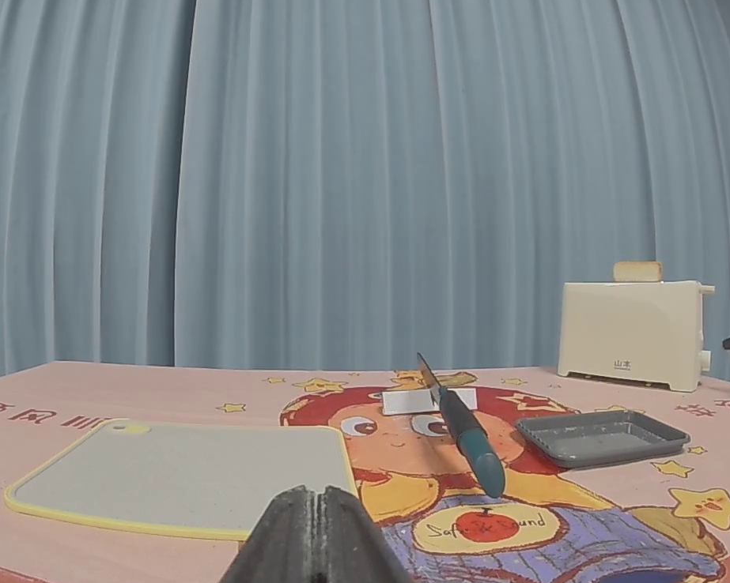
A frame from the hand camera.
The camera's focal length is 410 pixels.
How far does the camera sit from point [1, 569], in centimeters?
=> Roughly 13.8 cm.
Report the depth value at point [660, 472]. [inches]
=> Estimated at 11.6 in.
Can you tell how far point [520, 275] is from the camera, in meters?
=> The depth is 1.247 m.
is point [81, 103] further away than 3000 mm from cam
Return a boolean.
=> false
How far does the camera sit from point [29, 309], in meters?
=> Point [29, 309] sits about 1.114 m away.
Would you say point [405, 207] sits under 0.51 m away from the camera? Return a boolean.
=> false
